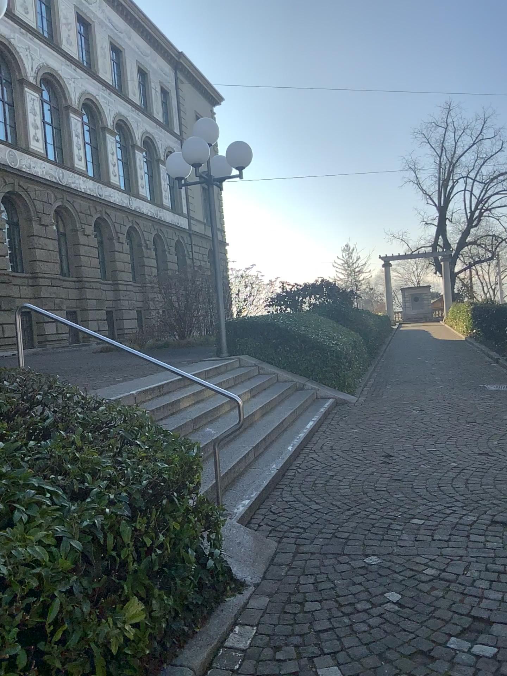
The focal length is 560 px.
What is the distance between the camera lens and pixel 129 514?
256 centimetres

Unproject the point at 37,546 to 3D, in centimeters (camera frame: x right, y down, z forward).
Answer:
(-77, 77, 201)

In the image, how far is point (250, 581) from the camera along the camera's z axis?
3.32 m

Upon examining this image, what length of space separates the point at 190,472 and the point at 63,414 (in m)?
0.76

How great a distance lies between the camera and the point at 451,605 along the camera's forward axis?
290 cm

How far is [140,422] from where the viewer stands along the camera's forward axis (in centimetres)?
332

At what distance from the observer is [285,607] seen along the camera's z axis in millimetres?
3021

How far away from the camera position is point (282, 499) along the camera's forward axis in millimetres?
4648

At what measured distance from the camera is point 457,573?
322cm

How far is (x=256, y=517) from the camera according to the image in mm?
4293

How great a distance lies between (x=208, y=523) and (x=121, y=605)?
0.92 metres

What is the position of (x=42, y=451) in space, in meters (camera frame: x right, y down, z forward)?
(-0.95, 0.55, 2.54)

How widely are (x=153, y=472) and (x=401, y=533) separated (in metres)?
1.97

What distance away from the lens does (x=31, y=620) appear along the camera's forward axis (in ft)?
6.01

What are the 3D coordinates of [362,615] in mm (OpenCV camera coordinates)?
(562, 1461, 2879)
